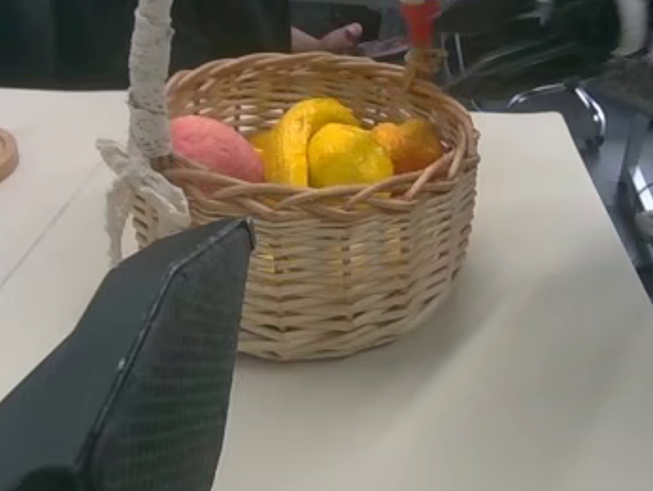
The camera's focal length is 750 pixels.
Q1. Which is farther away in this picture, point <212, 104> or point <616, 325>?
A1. Point <212, 104>.

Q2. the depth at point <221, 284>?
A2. 9.1 cm.

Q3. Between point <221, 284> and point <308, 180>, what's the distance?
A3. 33.0 cm.

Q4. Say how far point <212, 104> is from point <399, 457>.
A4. 26.3 cm.

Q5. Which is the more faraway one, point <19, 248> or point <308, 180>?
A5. Point <19, 248>.

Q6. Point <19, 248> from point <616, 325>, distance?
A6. 39.2 cm.

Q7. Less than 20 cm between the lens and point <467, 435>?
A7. No.

